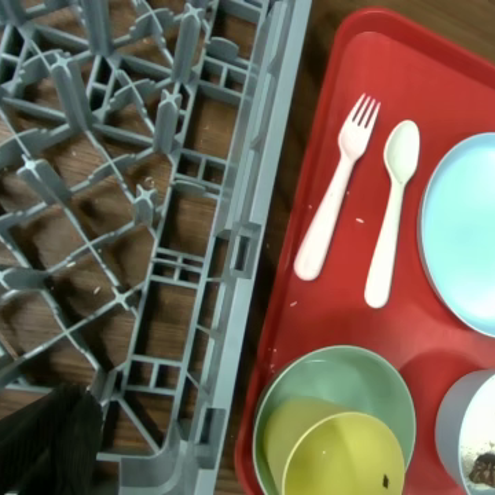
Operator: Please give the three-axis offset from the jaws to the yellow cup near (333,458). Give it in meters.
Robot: right: 0.015 metres, then down: 0.197 metres, then forward: 0.144 metres
